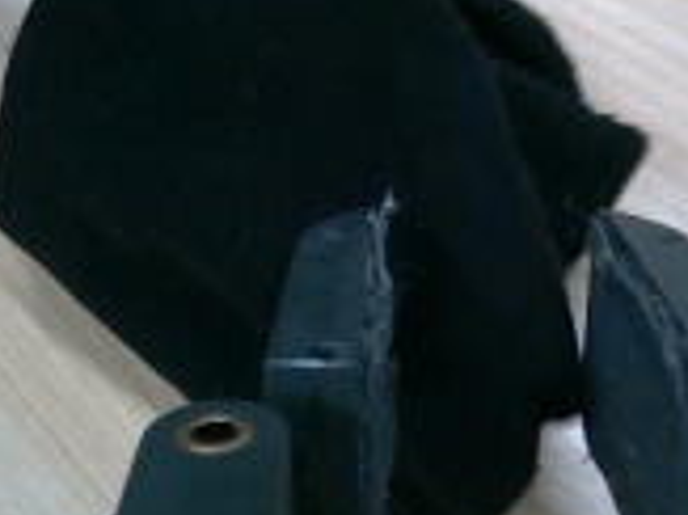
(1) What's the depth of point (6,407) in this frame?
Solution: 160 mm, roughly.
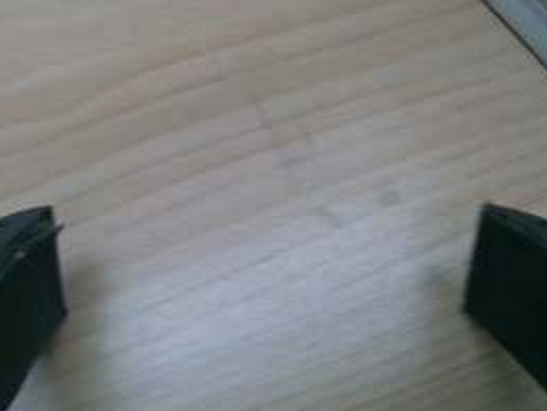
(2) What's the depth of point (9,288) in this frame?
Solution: 65 mm, roughly.
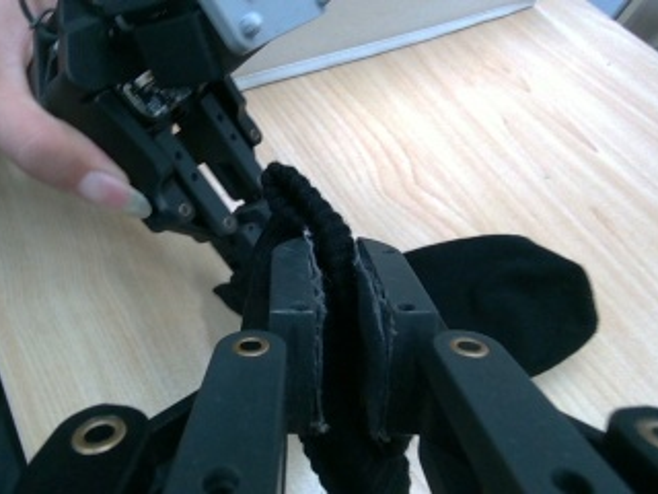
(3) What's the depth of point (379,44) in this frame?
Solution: 359 mm, roughly.
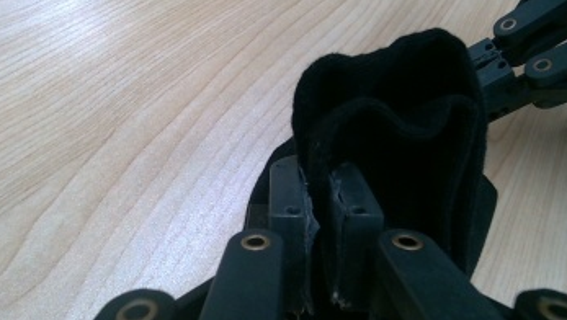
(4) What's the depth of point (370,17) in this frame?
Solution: 212 mm, roughly.
